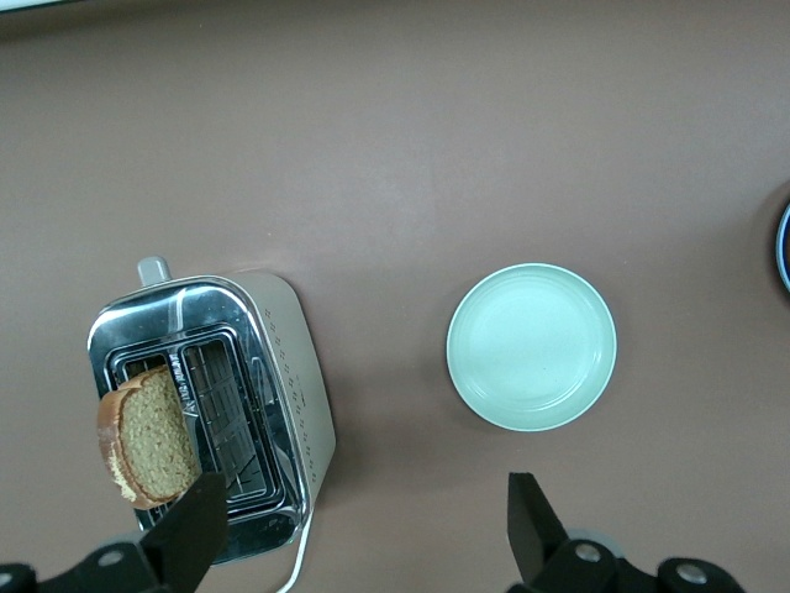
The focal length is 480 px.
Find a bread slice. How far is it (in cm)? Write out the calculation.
Position in the image: (143, 437)
Edge pixels: (126, 381), (163, 502)
Span in the image = sqrt((163 - 126)**2 + (502 - 381)**2) = 127 px
Real span ~ 10.1 cm
Distance = focal length * real span / span in the image = 480 * 10.1 / 127 = 38.2 cm
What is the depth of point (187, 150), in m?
0.563
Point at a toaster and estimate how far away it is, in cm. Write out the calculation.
Position in the image: (228, 334)
Edge pixels: (178, 279), (261, 551)
Span in the image = sqrt((261 - 178)**2 + (551 - 279)**2) = 284 px
Real span ~ 24.5 cm
Distance = focal length * real span / span in the image = 480 * 24.5 / 284 = 41.4 cm
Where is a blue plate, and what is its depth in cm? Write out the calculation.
Position in the image: (533, 336)
Edge pixels: (447, 347), (615, 347)
Span in the image = 615 - 447 = 168 px
Real span ~ 19.8 cm
Distance = focal length * real span / span in the image = 480 * 19.8 / 168 = 56.6 cm
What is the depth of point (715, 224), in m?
0.565
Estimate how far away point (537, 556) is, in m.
0.117
